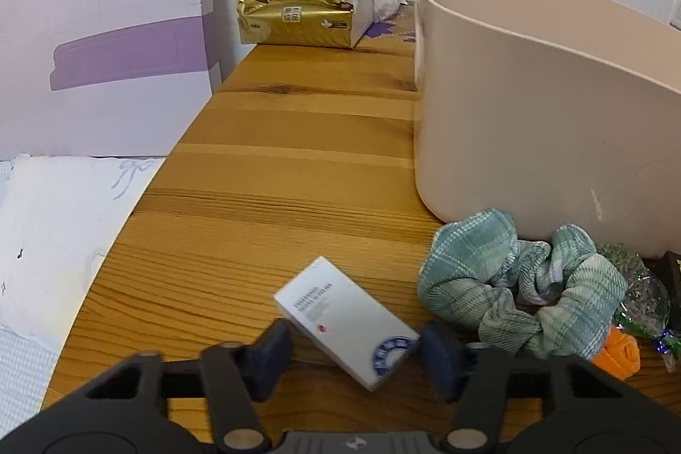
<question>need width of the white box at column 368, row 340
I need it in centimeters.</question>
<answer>~3.1 centimeters</answer>
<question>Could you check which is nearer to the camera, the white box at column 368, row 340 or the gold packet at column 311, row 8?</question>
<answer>the white box</answer>
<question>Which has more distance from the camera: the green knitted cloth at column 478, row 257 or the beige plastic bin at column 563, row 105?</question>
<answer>the green knitted cloth</answer>
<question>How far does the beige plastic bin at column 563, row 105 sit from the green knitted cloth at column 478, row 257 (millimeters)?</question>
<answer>~74 millimeters</answer>
